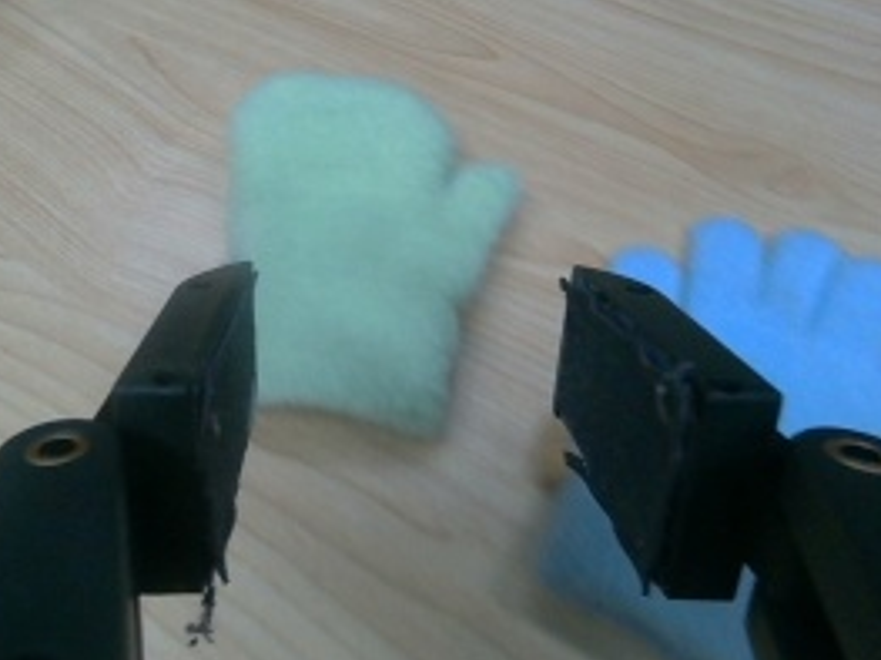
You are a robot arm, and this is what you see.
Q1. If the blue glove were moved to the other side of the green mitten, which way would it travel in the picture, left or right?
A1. left

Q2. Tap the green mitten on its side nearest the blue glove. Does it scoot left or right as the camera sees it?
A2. left

